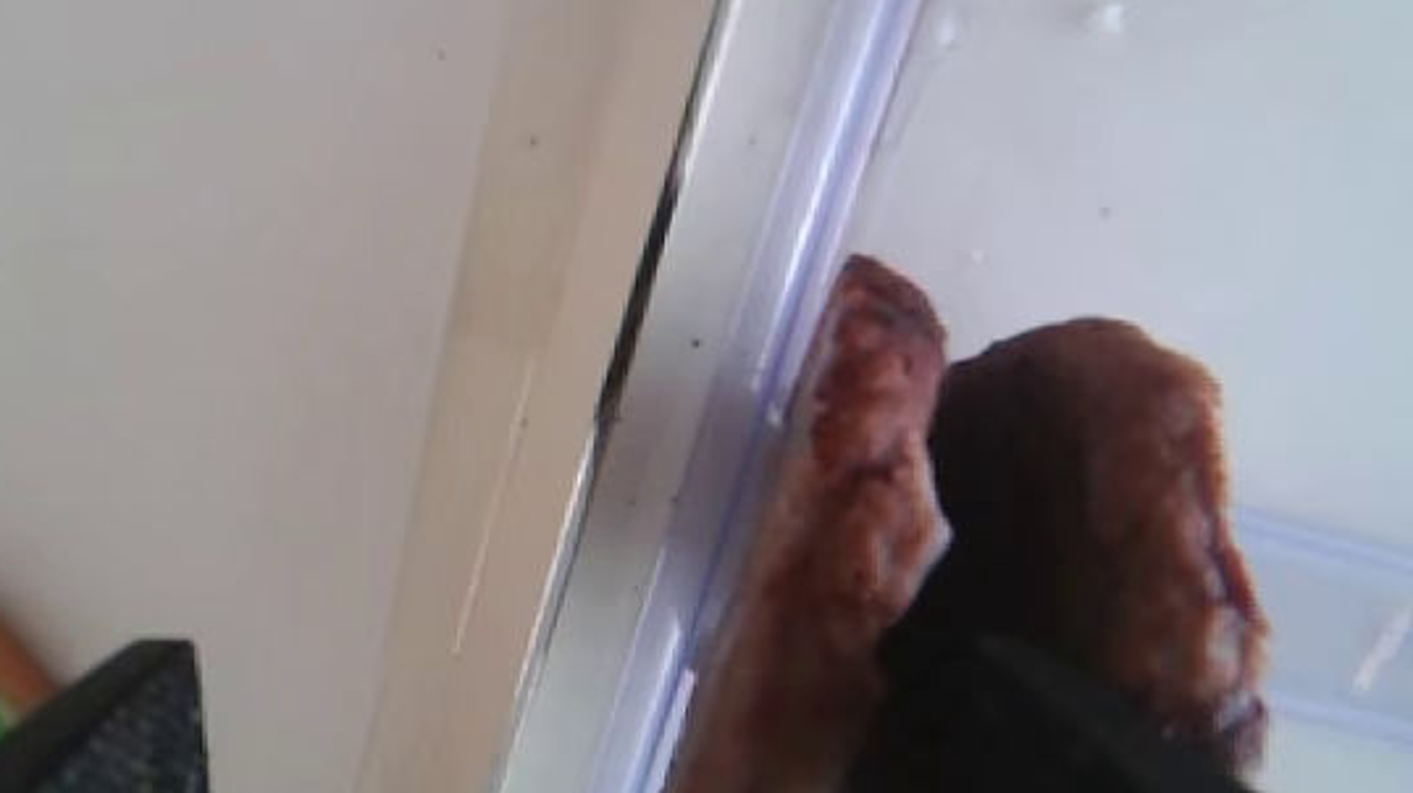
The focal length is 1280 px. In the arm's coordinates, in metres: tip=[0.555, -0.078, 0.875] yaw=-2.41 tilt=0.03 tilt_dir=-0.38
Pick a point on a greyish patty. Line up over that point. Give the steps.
Greyish patty: at (799, 631)
Where the gripper would land: (582, 431)
Error right in the picture ≈ 0.021 m
Error up in the picture ≈ 0.010 m (measured parallel to the ground, though from here the point appears below the landing spot)
Picture right, in the arm's axes = (cos(yaw), sin(yaw)) = (cos(-2.41), sin(-2.41)) = (-0.744, -0.668)
Picture up, in the arm's axes = (-sin(yaw), cos(yaw)) = (0.668, -0.744)
Move = error right · picture right + error up · picture up = 0.021 · (-0.744, -0.668) + 0.010 · (0.668, -0.744) = (-0.009, -0.021) m
Goal = tip + move = (0.555, -0.078) + (-0.009, -0.021) = (0.546, -0.099) m
Distance to move = √((-0.009)² + (-0.021)²) = 0.023 m
Already lined up (within 0.02 m)? 0.023 ≥ 0.02, so no
